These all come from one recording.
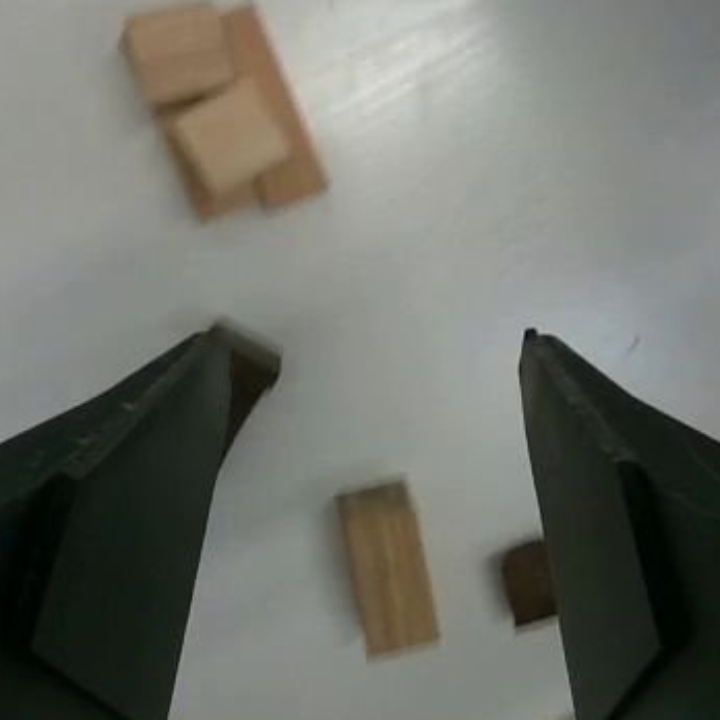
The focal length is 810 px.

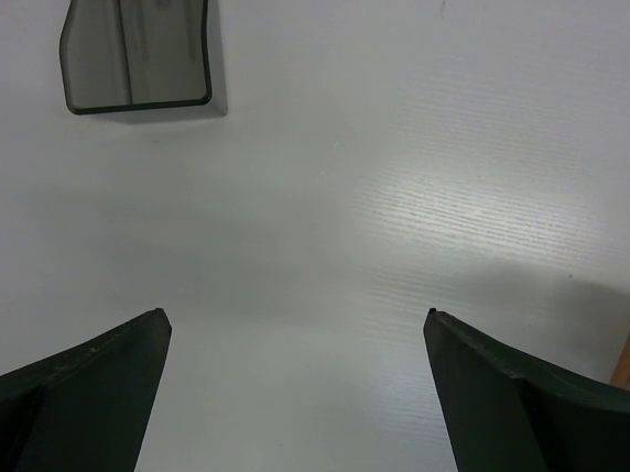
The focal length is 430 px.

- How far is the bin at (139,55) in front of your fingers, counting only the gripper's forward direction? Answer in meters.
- About 0.213 m.
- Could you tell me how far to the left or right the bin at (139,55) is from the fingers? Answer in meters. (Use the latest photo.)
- 0.109 m left, more or less.
